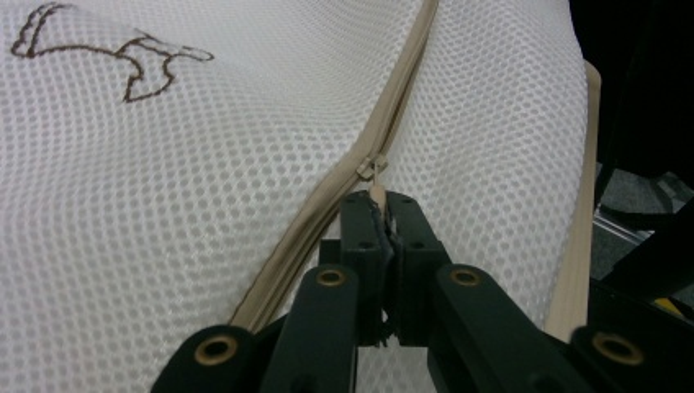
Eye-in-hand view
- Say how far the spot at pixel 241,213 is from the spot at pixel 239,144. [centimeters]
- 3.2 centimeters
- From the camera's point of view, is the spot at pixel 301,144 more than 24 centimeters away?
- No
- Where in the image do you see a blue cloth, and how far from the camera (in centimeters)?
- I can't find the blue cloth in this picture.
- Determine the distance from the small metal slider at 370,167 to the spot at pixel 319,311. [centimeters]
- 9.0 centimeters
